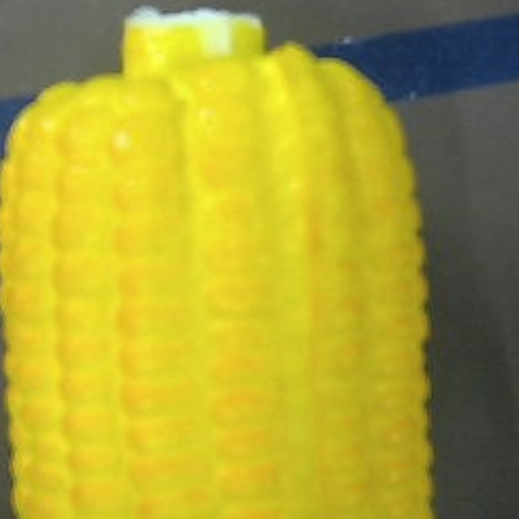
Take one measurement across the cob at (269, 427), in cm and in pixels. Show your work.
Actual size ≈ 4.8 cm
Edges: (10, 436), (428, 422)
Size in pixels = √((428 - 10)² + (436 - 422)²) = 418 px
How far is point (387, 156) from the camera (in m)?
0.111
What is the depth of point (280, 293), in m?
0.104
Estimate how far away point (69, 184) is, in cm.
10.6
